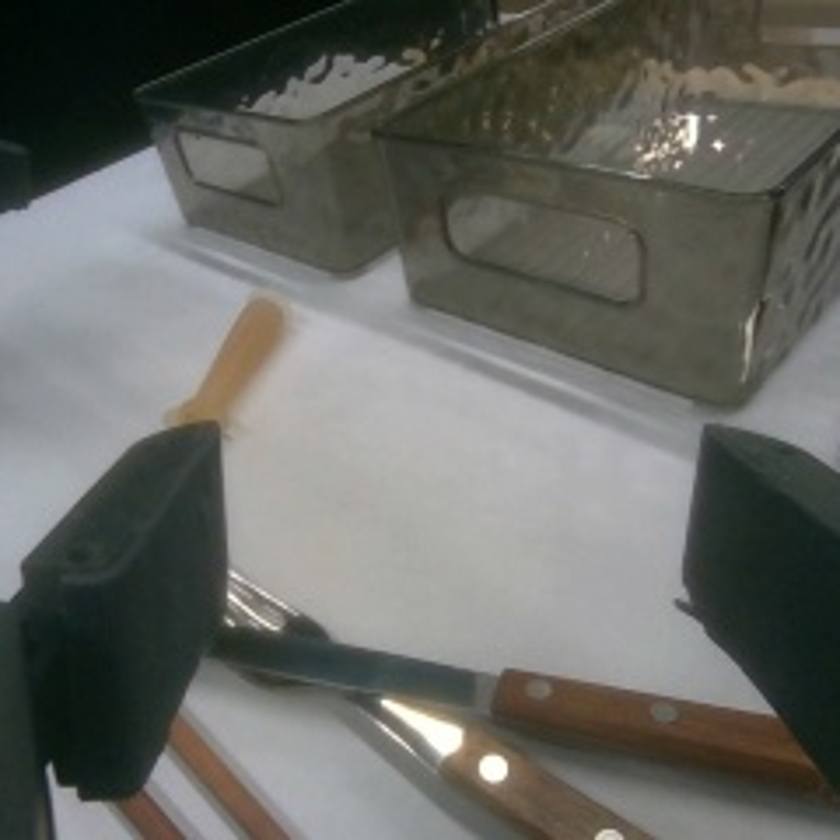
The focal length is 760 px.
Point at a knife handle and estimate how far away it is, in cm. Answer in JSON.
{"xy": [705, 736], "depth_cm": 15.8}
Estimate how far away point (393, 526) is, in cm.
23.6
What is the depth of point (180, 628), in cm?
8.0
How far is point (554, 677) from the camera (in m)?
0.176
